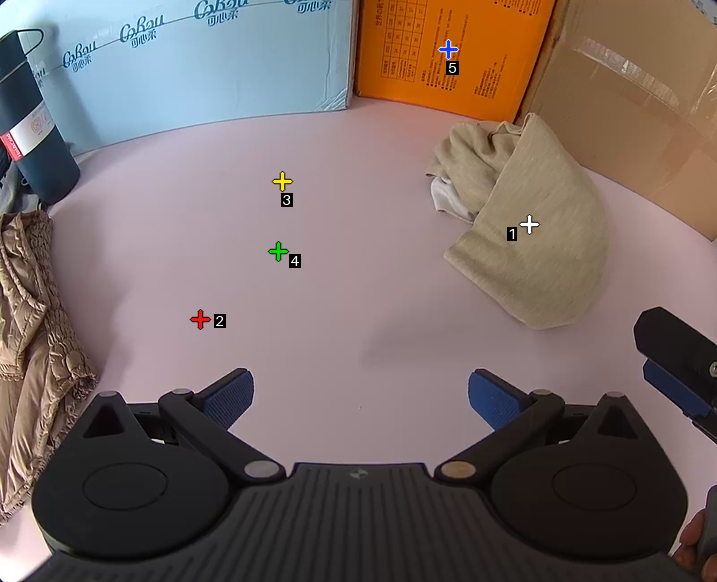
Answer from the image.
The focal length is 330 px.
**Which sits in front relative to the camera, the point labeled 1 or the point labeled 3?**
the point labeled 1

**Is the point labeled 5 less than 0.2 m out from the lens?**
no

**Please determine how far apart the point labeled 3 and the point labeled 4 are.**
about 0.082 m

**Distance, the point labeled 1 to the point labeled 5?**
about 0.234 m

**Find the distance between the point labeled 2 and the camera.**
about 0.233 m

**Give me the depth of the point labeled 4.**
about 0.267 m

